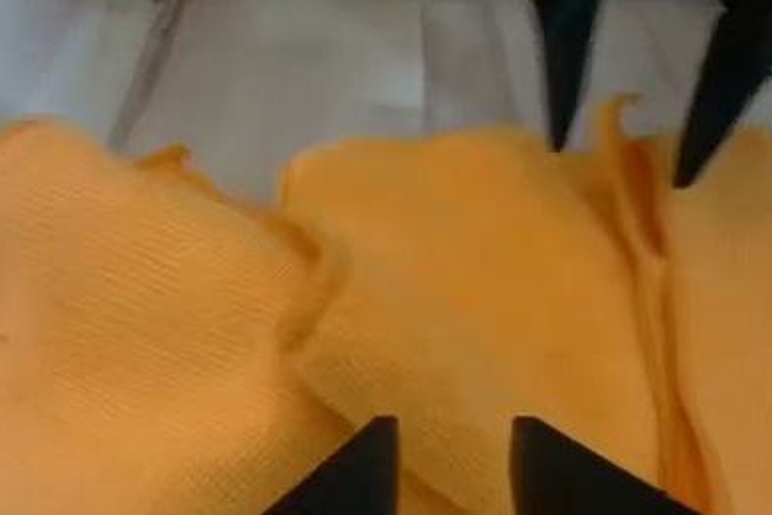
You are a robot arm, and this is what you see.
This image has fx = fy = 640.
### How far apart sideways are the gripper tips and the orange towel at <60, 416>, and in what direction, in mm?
87 mm to the left, more or less.

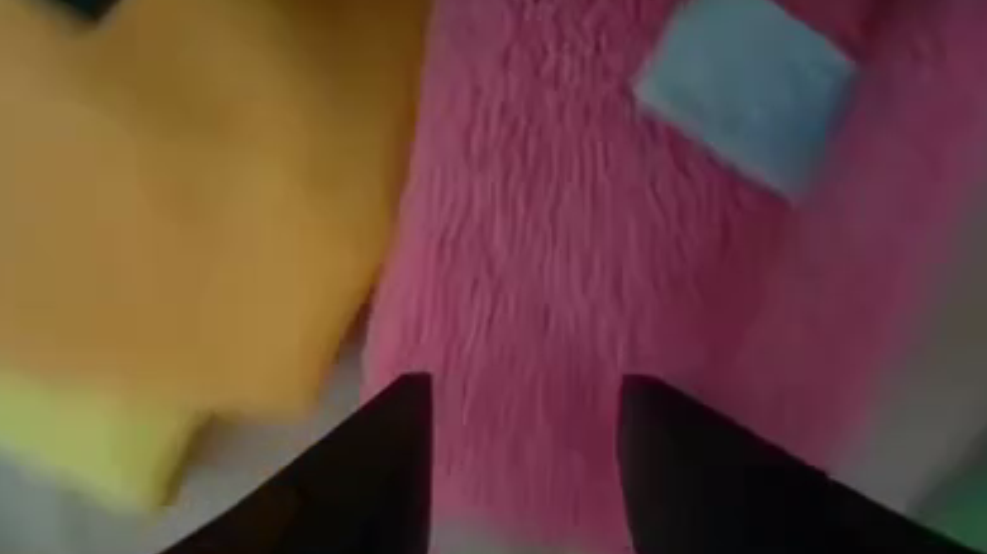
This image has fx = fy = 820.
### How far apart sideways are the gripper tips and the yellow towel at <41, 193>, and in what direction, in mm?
87 mm to the left, more or less.

